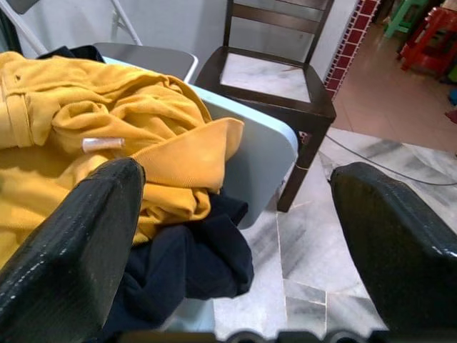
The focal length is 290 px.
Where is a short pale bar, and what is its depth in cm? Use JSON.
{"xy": [103, 144], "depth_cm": 22.1}
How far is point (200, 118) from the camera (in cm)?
27.8
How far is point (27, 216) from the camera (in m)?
0.210
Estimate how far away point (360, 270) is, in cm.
8.5
